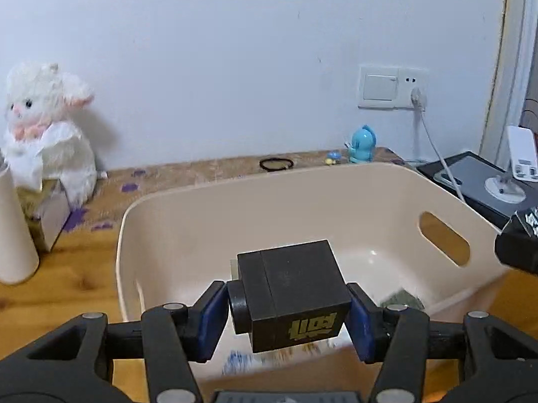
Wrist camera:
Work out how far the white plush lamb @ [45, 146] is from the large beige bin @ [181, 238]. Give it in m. 0.274 m
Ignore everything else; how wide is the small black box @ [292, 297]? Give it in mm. 42 mm
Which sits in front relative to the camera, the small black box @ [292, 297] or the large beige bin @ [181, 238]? the small black box
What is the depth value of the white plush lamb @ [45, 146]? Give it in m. 0.433 m
